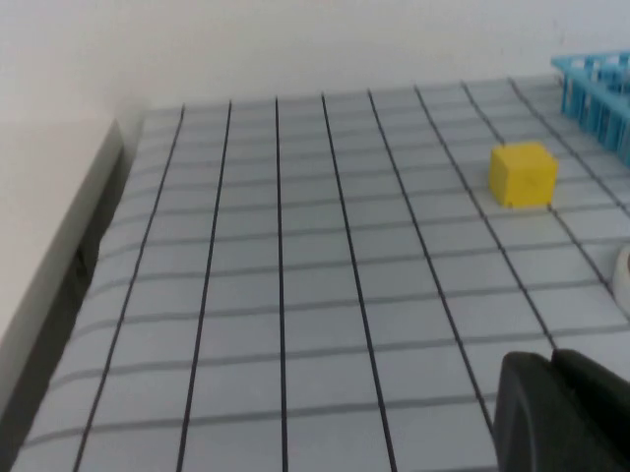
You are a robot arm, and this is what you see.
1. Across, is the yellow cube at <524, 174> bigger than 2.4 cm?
Yep
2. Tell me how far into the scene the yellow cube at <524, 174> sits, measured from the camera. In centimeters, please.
Maybe 42.7 cm.
